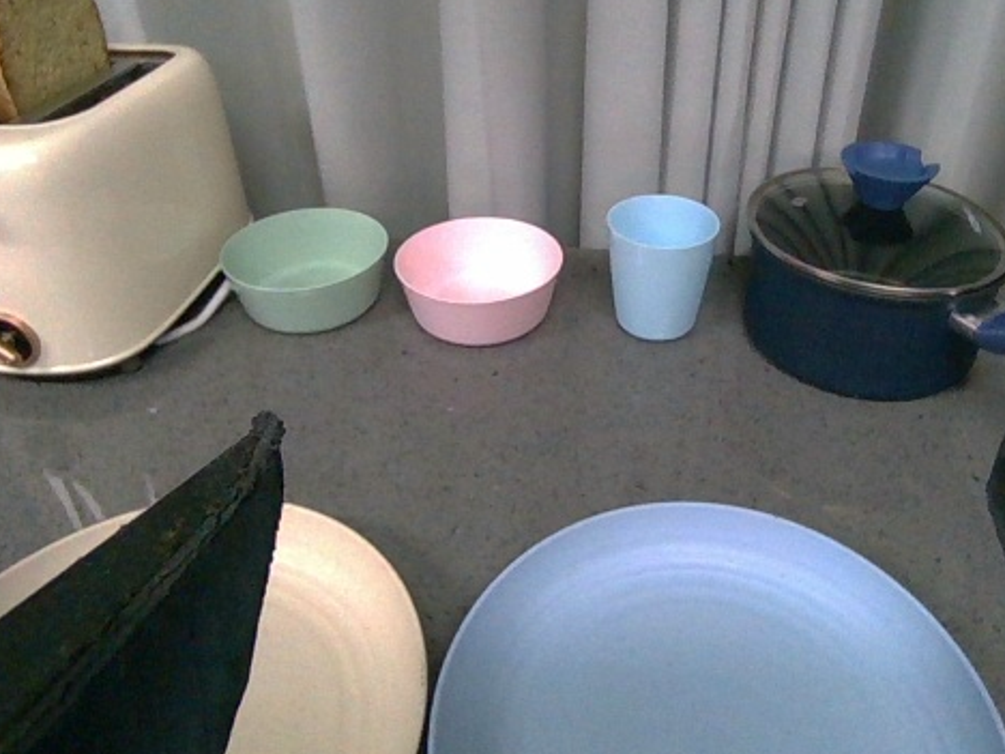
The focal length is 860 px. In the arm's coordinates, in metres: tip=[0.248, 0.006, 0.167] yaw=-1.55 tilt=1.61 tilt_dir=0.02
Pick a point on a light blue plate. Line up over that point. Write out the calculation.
Light blue plate: pixel (720, 651)
Spot straight below the gripper: below the image
Gap right in the image ≈ 0.057 m
Gap up in the image ≈ 0.178 m
Image right, in the arm's axes = (cos(yaw), sin(yaw)) = (cos(-1.55), sin(-1.55)) = (0.021, -1.000)
Image up, in the arm's axes = (-sin(yaw), cos(yaw)) = (1.000, 0.021)
Move = gap right × image right + gap up × image up = 0.057 × (0.021, -1.000) + 0.178 × (1.000, 0.021) = (0.179, -0.053) m
New position = tip + move = (0.248, 0.006) + (0.179, -0.053) = (0.427, -0.047) m
Distance to move = √(0.179² + (-0.053)²) = 0.187 m
Lined up already (within 0.02 m)? 0.187 ≥ 0.02, so no
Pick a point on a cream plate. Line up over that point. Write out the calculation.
Cream plate: pixel (333, 643)
Spot straight below the gripper: below the image
Gap right in the image ≈ -0.114 m
Gap up in the image ≈ 0.176 m
Image right, in the arm's axes = (cos(yaw), sin(yaw)) = (cos(-1.55), sin(-1.55)) = (0.021, -1.000)
Image up, in the arm's axes = (-sin(yaw), cos(yaw)) = (1.000, 0.021)
Move = gap right × image right + gap up × image up = -0.114 × (0.021, -1.000) + 0.176 × (1.000, 0.021) = (0.174, 0.118) m
New position = tip + move = (0.248, 0.006) + (0.174, 0.118) = (0.422, 0.124) m
Distance to move = √(0.174² + 0.118²) = 0.210 m
Lined up already (within 0.02 m)? 0.210 ≥ 0.02, so no
